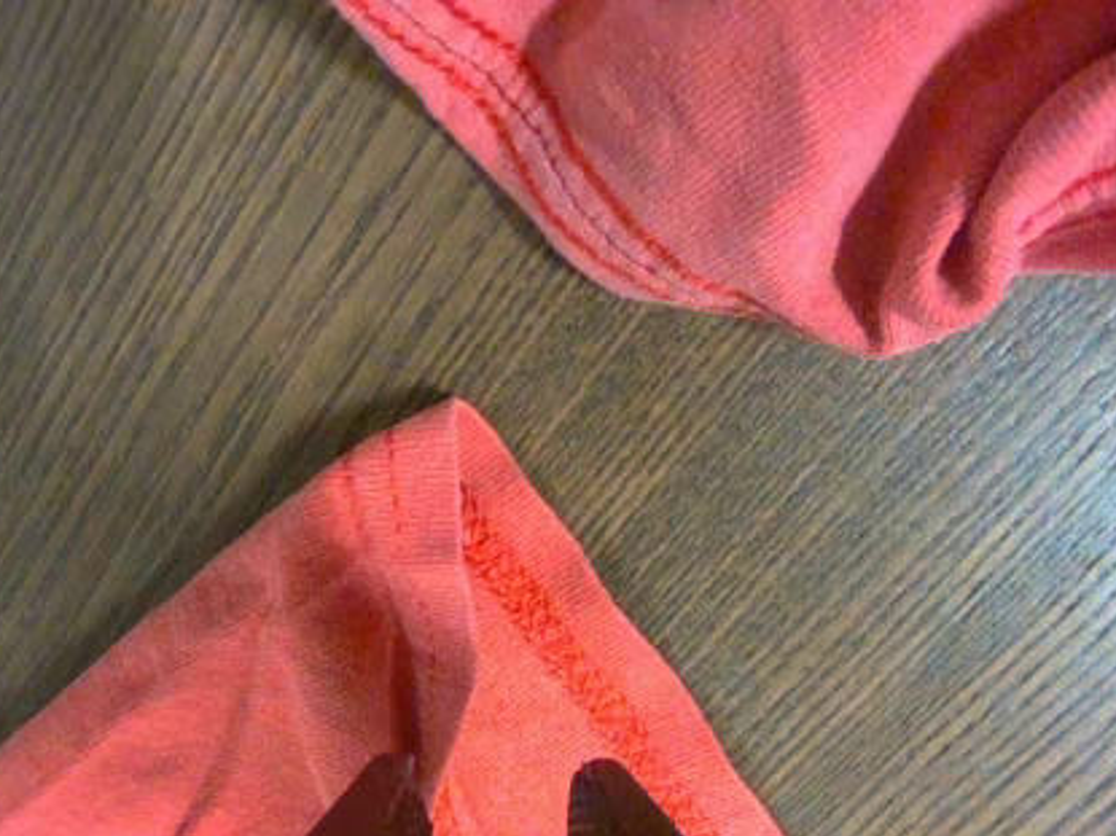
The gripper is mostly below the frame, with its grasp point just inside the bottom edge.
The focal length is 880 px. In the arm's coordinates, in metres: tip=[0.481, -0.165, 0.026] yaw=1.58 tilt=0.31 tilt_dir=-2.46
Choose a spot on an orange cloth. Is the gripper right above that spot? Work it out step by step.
Orange cloth: pixel (399, 627)
Spot straight below the gripper: (527, 699)
Gap right in the picture ≈ -0.018 m
Gap up in the picture ≈ 0.009 m
Picture right, in the arm's axes = (cos(yaw), sin(yaw)) = (cos(1.58), sin(1.58)) = (-0.009, 1.000)
Picture up, in the arm's axes = (-sin(yaw), cos(yaw)) = (-1.000, -0.009)
Move = gap right * picture right + gap up * picture up = -0.018 * (-0.009, 1.000) + 0.009 * (-1.000, -0.009) = (-0.009, -0.018) m
Goal = tip + move = (0.481, -0.165) + (-0.009, -0.018) = (0.472, -0.183) m
Length of the move = sqrt((-0.009)^2 + (-0.018)^2) = 0.02012 m
Lined up (within 0.02 m)? 0.02012 >= 0.02, so no
